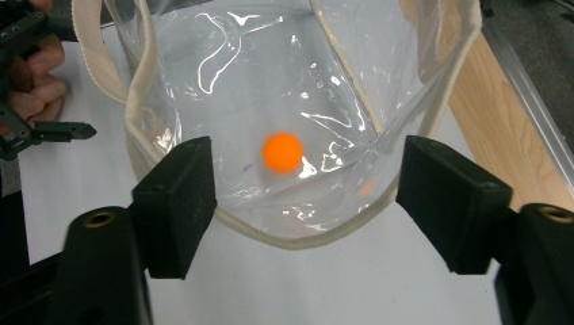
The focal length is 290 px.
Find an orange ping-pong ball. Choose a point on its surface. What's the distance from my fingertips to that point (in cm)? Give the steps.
Where the fingertips would meet: at (309, 184), depth ≈ 11.2 cm
Orange ping-pong ball: at (282, 146), depth ≈ 31.8 cm
Forward = object depth - fingertip depth = 31.8 - 11.2 = 20.6 cm
Right of the fingertips ≈ -1.3 cm
Down from the fingertips ≈ -2.6 cm
Distance = √(forward² + right² + down²) = √(20.6² + (-1.3)² + (-2.6)²) = 20.8 cm
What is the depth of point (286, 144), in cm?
31.9
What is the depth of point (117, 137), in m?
0.333
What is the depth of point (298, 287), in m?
0.298
